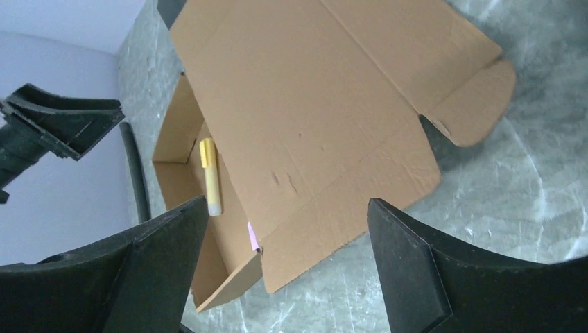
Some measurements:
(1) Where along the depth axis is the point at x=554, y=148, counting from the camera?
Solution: 6.7 inches
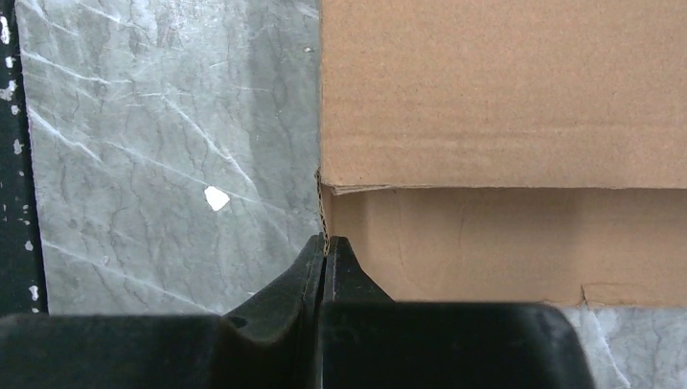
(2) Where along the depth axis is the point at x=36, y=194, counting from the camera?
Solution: 6.6 inches
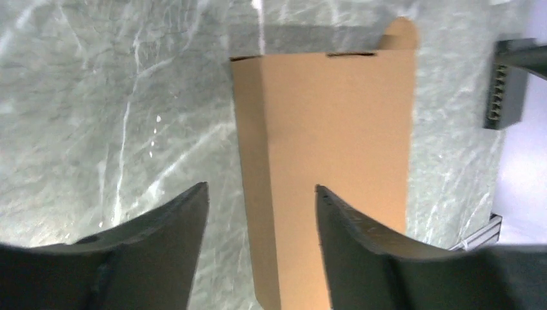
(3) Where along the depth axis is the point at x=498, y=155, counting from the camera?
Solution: 23.9 inches
